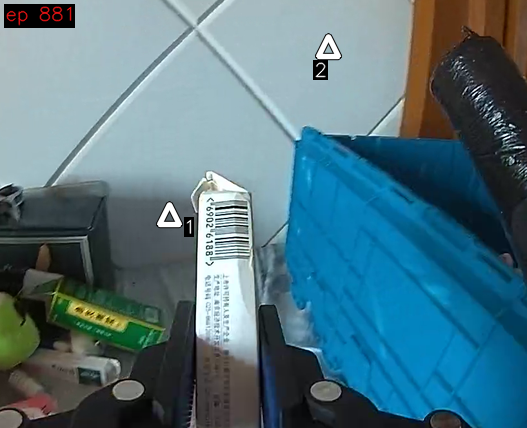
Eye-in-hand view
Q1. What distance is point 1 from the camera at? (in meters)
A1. Approximately 0.701 m

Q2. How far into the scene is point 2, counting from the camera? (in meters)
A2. Approximately 0.696 m

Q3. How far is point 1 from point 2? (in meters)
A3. Approximately 0.431 m

